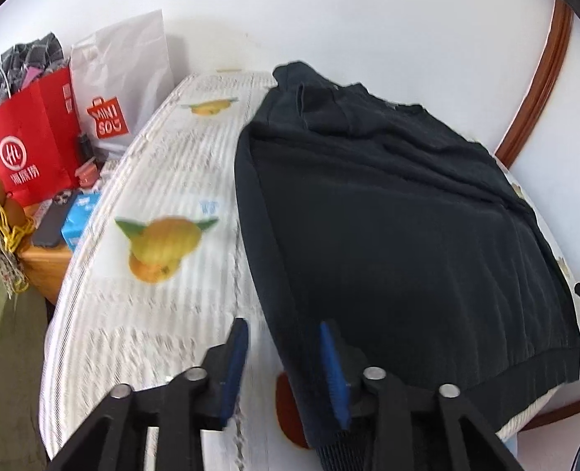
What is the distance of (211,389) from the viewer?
67mm

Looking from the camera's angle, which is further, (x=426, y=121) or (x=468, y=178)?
(x=426, y=121)

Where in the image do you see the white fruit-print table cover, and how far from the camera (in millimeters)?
(155, 203), 195 millimeters

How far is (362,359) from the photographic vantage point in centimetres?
8.1

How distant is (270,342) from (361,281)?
0.251 ft

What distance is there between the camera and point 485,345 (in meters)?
0.156

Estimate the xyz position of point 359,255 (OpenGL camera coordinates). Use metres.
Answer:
(0.052, -0.014, -0.187)

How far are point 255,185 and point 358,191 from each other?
99mm

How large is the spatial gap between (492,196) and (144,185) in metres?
0.469

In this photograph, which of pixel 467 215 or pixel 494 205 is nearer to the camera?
pixel 467 215

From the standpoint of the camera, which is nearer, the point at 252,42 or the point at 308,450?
the point at 308,450

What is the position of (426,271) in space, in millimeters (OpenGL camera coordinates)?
(114, -28, -191)

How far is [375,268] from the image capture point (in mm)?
182

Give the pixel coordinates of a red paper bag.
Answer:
(27, 146)

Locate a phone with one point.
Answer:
[50,230]

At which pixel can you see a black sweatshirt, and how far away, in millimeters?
(405, 237), 211 millimeters

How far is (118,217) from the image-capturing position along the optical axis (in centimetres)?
18.0

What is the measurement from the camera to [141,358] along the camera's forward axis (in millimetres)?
117

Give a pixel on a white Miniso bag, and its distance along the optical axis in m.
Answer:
[122, 89], 0.353 m

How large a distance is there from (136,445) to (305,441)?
3.76 inches

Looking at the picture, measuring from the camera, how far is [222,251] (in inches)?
6.94

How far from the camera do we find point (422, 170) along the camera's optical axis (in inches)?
11.79
